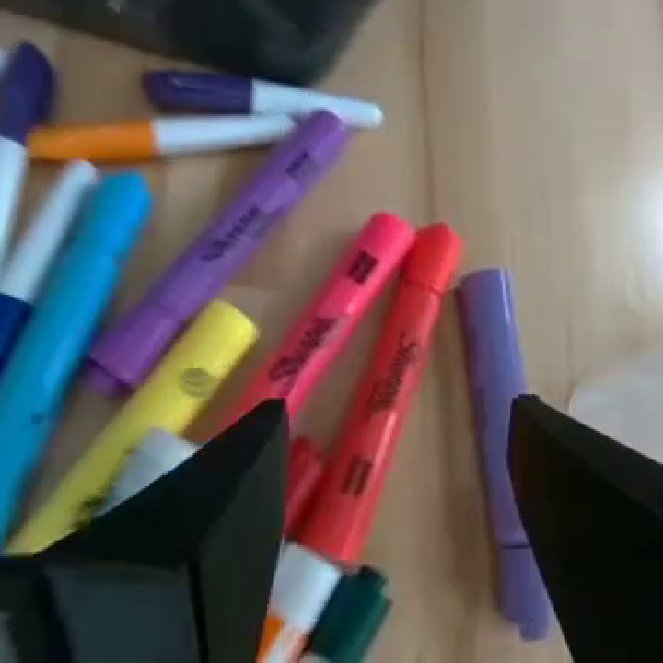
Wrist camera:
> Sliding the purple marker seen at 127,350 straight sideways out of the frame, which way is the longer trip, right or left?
Right
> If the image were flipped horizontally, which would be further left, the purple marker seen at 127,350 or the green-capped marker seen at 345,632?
The green-capped marker
